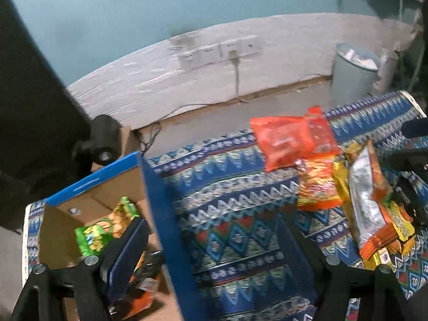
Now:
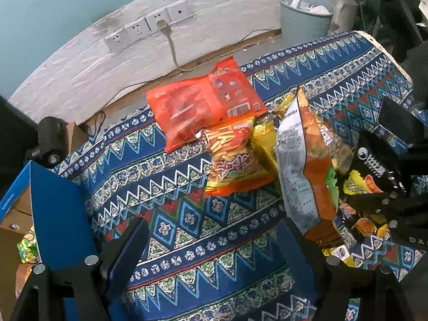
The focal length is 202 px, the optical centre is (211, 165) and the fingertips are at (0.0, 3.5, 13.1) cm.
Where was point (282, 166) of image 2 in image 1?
[357, 192]
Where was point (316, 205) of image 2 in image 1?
[383, 216]
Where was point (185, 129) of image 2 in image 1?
[284, 156]
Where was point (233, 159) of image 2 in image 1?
[324, 184]
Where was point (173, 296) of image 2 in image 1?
[264, 288]
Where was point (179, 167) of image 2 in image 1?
[275, 185]
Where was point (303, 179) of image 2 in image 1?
[372, 201]
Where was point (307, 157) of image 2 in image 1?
[373, 187]
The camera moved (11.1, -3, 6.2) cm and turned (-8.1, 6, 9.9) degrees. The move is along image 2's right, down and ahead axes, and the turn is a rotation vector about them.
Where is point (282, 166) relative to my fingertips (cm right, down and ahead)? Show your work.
Same point in image 1: (357, 192)
Lens distortion: too large to triangulate
Depth ≈ 17.9 cm
Right of the camera ≈ 6.6 cm
Down from the camera ≈ 0.1 cm
From the fingertips = (right, down, depth) − fingertips = (6.6, 0.1, 17.9) − (0.0, 3.5, 13.1) = (6.6, -3.4, 4.8) cm
Would closing now pinch that exact spot? no
